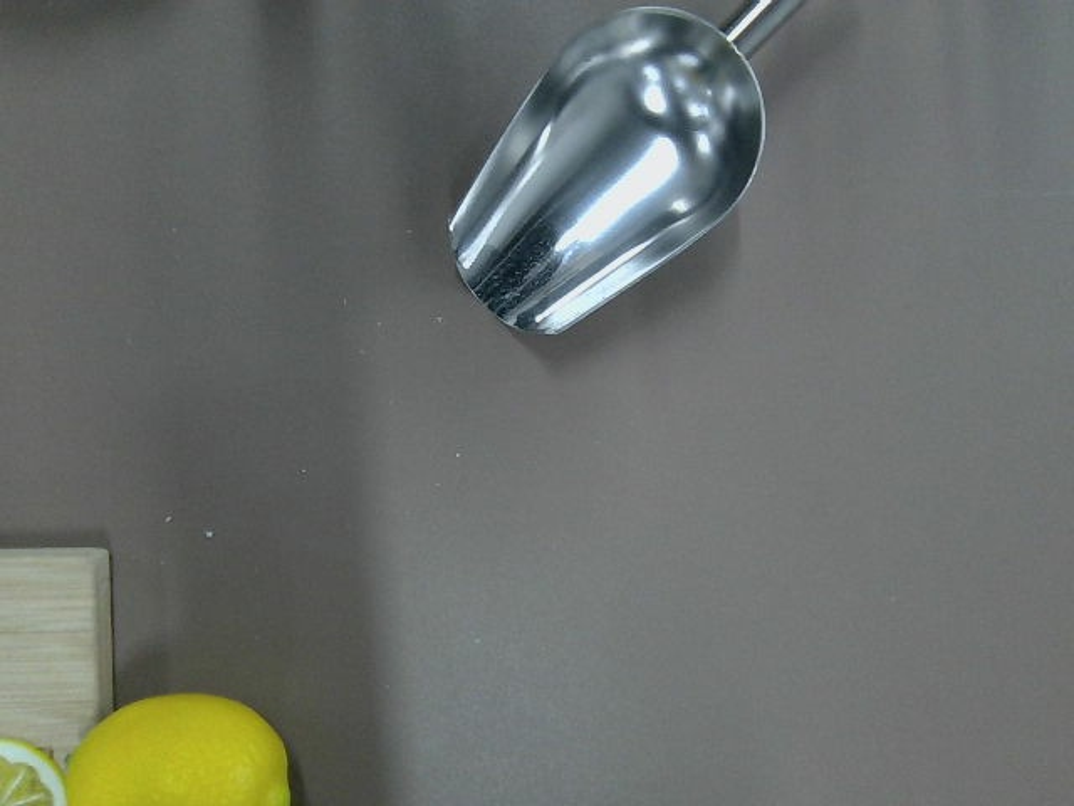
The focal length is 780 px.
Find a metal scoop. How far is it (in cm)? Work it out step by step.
Pixel: (615, 160)
Edge pixels: (547, 73), (722, 219)
Apparent span = √((722 − 547)² + (219 − 73)²) = 228 px
Real span ≈ 9.7 cm
Distance from the camera = focal length × real span ÷ apparent span = 780 × 9.7 ÷ 228 = 33.2 cm
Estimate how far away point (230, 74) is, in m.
0.352
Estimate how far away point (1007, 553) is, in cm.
37.5
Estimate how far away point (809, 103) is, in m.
0.365
